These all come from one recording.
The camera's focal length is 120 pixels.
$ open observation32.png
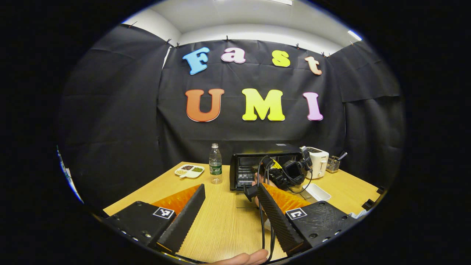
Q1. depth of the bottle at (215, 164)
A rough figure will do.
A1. Maybe 50 centimeters.

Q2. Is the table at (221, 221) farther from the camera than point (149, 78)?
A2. No

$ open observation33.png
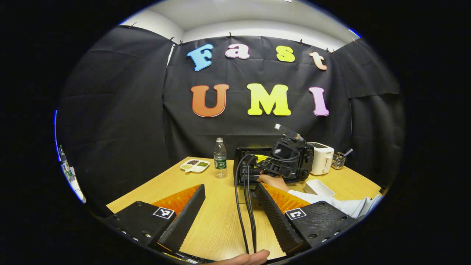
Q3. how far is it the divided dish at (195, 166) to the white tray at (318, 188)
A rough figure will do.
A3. Looks like 64 centimeters.

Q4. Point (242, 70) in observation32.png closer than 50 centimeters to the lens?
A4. No

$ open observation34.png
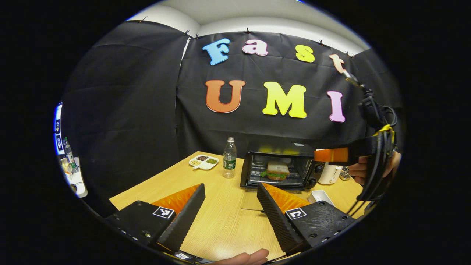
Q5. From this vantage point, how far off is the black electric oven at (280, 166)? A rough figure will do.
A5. The depth is 49 centimeters.

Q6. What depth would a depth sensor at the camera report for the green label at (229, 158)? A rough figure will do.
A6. Maybe 51 centimeters.

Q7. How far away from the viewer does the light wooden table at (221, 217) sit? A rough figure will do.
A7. Depth: 27 centimeters.

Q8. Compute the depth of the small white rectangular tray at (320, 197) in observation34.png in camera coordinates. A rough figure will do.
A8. Its depth is about 30 centimeters.

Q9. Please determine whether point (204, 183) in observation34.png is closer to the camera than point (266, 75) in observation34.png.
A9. Yes

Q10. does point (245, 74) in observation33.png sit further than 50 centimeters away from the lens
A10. Yes

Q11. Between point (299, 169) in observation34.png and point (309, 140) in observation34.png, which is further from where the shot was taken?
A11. Point (309, 140) in observation34.png.

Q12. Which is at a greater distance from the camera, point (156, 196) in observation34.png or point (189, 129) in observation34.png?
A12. Farther: point (189, 129) in observation34.png

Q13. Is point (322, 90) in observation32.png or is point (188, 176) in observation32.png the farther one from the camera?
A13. Point (322, 90) in observation32.png.

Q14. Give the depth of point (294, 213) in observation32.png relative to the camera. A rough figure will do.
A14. 6 centimeters from the camera.

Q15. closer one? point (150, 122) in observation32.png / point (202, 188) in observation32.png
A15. Point (202, 188) in observation32.png sits closer.

